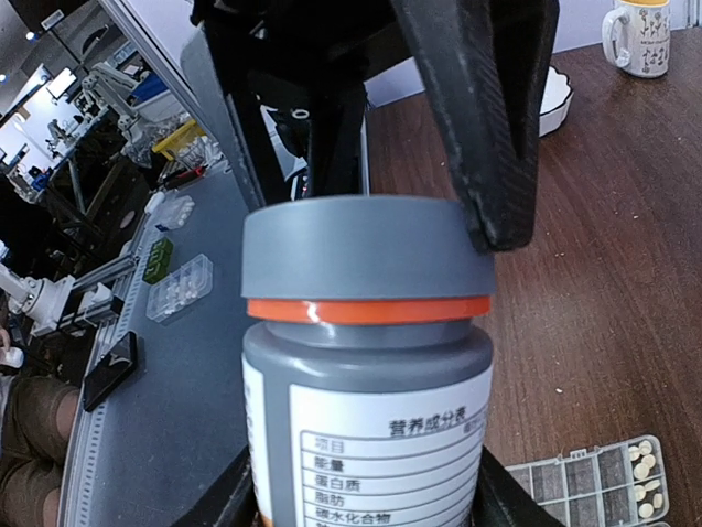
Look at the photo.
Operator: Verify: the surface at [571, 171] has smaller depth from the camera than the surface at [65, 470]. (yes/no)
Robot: Yes.
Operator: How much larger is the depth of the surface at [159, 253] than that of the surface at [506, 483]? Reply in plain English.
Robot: Depth-wise, the surface at [159, 253] exceeds the surface at [506, 483] by 54.5 cm.
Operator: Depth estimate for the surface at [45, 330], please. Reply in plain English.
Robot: The depth of the surface at [45, 330] is 69.3 cm.
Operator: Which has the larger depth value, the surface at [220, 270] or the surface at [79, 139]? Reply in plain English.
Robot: Given the surface at [220, 270] and the surface at [79, 139], the farther one from the lens is the surface at [79, 139].
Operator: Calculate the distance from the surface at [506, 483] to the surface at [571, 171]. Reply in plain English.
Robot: The actual distance between the surface at [506, 483] and the surface at [571, 171] is close to 39.9 cm.
